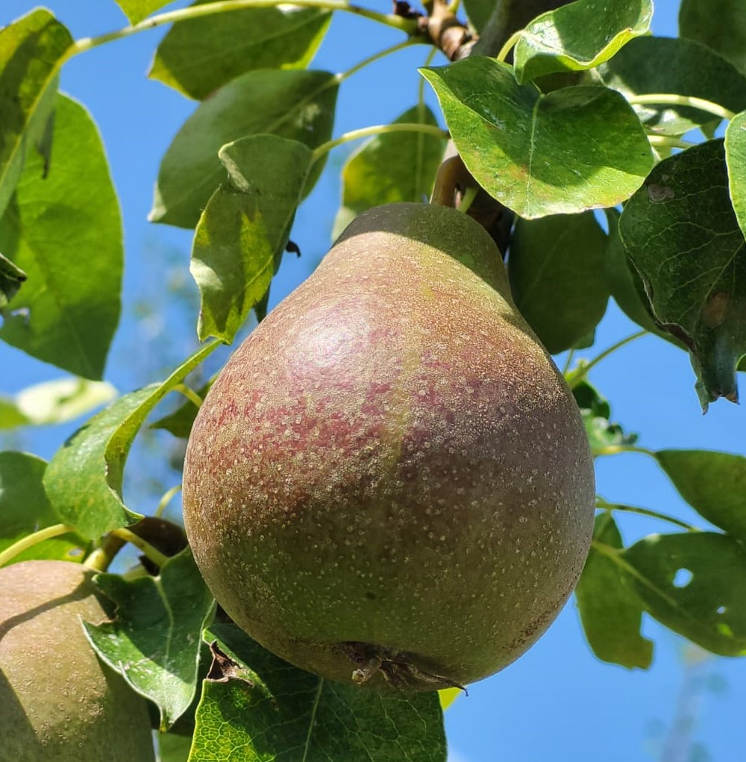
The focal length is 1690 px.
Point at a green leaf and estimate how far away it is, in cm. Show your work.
Location: (541, 139)
Endpoints: (420, 70), (641, 180)
Size in the image = √((641 − 420)² + (180 − 70)²) = 247 px
Real size ≈ 4.4 cm
Distance from the camera = focal length × real size ÷ size in the image = 1690 × 4.4 ÷ 247 = 30.1 cm
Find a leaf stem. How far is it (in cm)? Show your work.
Location: (377, 131)
Endpoints: (314, 149), (443, 130)
Size in the image = √((443 − 314)² + (149 − 130)²) = 130 px
Real size ≈ 2.9 cm
Distance from the camera = focal length × real size ÷ size in the image = 1690 × 2.9 ÷ 130 = 37.7 cm
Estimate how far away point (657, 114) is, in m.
0.375
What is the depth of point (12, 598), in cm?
35.2
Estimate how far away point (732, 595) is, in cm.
38.7
